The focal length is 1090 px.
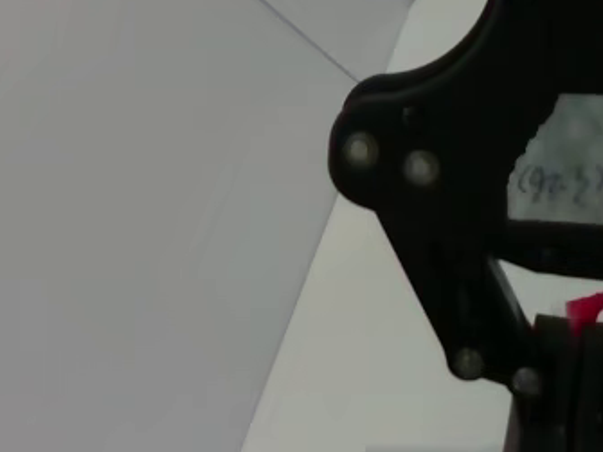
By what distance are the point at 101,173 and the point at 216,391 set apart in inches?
4.98

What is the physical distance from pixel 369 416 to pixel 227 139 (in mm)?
221

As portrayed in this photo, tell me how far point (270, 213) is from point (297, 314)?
61mm

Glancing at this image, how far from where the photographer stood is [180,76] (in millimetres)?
616

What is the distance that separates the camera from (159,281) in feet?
1.827

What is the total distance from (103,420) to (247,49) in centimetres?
25.3

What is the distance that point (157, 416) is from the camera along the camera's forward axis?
0.527 meters

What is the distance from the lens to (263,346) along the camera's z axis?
58.4cm

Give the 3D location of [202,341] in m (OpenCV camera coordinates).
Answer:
(-0.051, 0.059, 0.560)

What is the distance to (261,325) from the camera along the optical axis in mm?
589

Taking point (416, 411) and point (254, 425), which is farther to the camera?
point (254, 425)

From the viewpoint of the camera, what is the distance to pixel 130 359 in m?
0.529

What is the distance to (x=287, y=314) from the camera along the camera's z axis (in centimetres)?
60.2

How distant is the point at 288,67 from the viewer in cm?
67.3

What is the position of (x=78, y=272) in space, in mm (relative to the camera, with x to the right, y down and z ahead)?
(-109, 23, 528)

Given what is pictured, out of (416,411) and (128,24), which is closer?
(416,411)

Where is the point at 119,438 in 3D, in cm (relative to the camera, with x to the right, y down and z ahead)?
(-8.5, 10.0, 51.0)

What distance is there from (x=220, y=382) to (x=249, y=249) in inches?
3.22

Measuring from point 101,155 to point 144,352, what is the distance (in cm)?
10.6

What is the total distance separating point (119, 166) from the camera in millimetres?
567
